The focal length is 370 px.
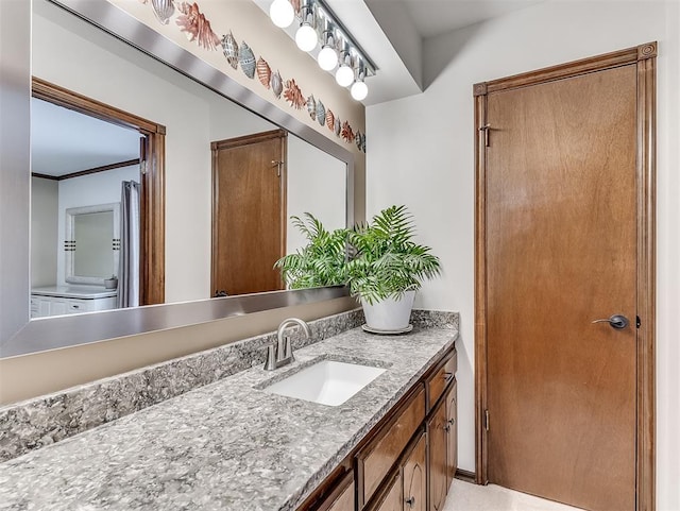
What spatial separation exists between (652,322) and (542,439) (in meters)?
0.76

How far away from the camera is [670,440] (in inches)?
63.7

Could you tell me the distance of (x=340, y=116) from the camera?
2.19 meters

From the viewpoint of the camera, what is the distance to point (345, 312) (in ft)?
6.75

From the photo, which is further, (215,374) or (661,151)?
(661,151)

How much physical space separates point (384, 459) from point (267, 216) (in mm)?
1003

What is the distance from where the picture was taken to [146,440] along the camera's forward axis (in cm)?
82

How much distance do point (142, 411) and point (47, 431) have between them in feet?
0.69

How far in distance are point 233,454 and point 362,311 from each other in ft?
4.85

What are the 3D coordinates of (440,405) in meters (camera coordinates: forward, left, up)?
(1.63, -0.44, -0.65)

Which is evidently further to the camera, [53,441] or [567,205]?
[567,205]

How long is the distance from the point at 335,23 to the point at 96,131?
1.11 metres

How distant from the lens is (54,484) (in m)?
0.66

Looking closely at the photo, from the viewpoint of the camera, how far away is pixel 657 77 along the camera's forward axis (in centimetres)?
164

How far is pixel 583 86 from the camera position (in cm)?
178

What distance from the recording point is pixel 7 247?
77cm

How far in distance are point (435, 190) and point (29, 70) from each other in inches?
70.8

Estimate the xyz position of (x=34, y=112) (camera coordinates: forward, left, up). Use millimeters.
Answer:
(822, 674, 317)

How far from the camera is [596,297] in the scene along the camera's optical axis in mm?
1753

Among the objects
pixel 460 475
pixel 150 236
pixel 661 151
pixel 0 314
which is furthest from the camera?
pixel 460 475

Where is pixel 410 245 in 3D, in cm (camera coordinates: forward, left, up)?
(204, -39, 5)

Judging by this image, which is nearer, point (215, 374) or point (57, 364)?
point (57, 364)

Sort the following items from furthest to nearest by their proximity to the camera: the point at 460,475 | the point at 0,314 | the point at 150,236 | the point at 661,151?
the point at 460,475, the point at 661,151, the point at 150,236, the point at 0,314
